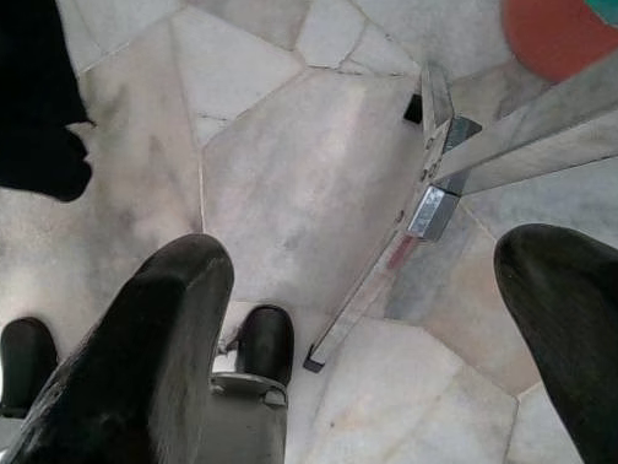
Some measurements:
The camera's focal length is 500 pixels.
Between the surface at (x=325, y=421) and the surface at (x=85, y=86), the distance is 531 mm.
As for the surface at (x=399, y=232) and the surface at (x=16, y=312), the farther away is the surface at (x=16, y=312).
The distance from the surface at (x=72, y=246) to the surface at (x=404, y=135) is 448 mm.
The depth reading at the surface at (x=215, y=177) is 633 mm.
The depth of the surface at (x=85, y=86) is 630 mm.
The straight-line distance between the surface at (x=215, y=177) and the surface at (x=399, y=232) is 339 mm.
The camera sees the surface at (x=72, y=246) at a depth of 634 mm.
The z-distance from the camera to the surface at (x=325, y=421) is 638 mm.
